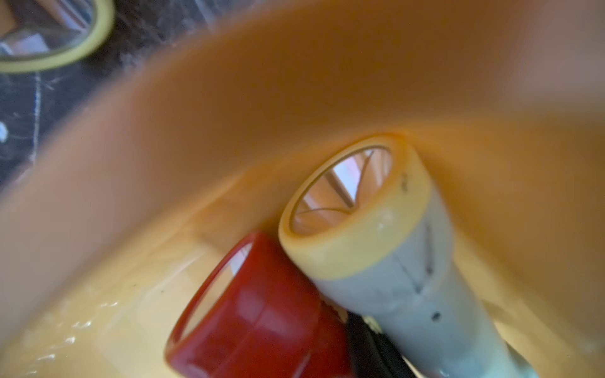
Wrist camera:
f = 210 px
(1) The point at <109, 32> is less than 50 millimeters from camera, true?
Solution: no
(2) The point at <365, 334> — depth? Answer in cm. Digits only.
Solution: 7
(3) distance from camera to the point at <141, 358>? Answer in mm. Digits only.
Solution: 109
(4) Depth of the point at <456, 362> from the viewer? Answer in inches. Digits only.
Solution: 3
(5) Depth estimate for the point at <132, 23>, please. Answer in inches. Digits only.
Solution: 3
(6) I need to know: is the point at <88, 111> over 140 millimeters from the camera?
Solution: no
